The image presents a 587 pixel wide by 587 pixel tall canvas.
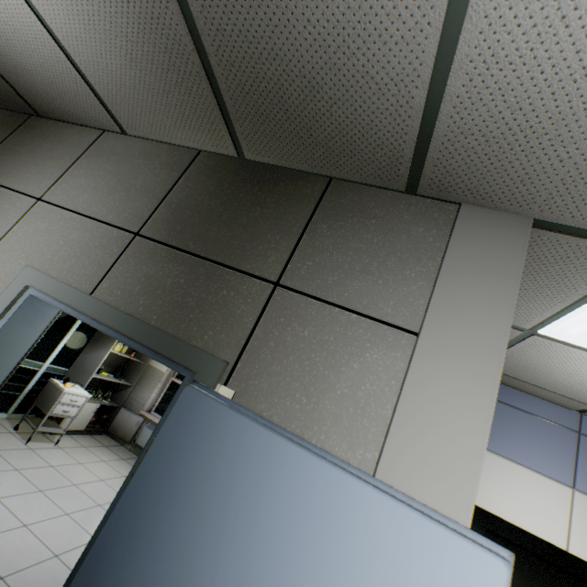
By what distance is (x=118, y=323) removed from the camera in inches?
55.1

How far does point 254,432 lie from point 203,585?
16.3 inches

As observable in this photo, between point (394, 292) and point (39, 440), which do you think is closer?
point (394, 292)

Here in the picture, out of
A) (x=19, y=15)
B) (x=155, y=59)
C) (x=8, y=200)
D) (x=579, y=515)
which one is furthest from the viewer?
(x=579, y=515)

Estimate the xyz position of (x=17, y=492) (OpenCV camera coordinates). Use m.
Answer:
(-3.15, 2.28, 3.35)

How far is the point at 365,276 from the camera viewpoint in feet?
4.35

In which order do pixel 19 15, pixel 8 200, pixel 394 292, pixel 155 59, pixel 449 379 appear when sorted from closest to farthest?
pixel 449 379, pixel 394 292, pixel 155 59, pixel 19 15, pixel 8 200

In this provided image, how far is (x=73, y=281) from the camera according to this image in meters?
1.61

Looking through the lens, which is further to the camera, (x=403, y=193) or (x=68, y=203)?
(x=68, y=203)

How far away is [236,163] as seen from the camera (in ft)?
5.92

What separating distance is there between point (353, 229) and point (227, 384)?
0.92 metres

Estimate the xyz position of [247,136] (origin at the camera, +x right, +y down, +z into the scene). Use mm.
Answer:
(-253, -859, 1603)

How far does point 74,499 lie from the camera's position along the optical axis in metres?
3.72

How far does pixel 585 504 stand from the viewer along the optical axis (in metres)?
2.56

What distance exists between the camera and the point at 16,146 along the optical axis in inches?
91.8

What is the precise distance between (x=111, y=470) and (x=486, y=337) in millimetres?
5983

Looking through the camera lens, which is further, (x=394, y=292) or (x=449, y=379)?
(x=394, y=292)

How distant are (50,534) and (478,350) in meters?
4.35

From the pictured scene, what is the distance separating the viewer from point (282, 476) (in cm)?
91

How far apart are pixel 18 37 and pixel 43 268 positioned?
1363mm

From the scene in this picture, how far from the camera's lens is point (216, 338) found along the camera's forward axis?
1.31 meters

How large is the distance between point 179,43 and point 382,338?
1.56 metres

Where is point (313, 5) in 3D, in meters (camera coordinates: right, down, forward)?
(0.06, -0.95, 0.97)
